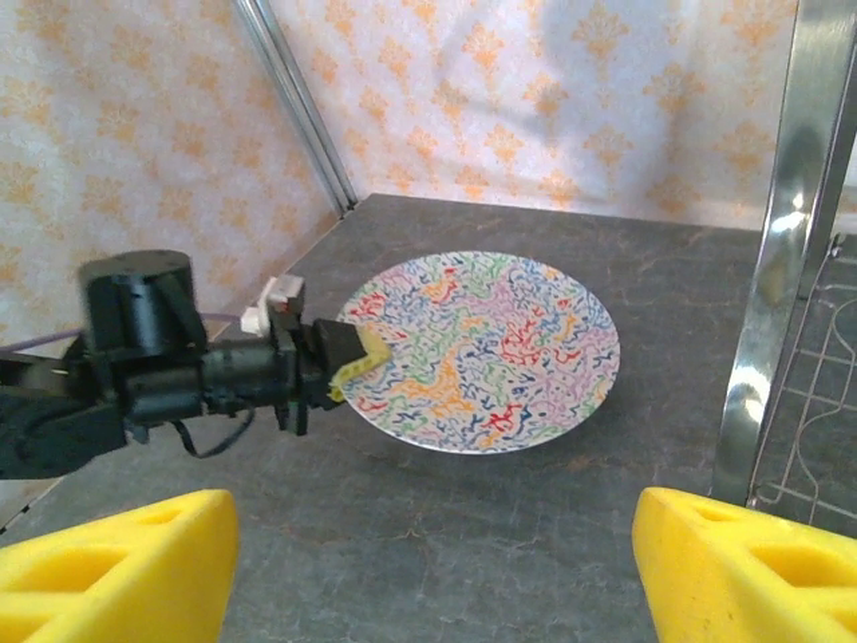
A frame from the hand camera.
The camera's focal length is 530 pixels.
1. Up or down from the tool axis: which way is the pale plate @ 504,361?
down
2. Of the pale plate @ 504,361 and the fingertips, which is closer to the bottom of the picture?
the fingertips
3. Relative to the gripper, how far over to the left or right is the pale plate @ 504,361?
right by 5.9 centimeters
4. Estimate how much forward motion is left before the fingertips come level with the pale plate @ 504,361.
31.5 centimeters
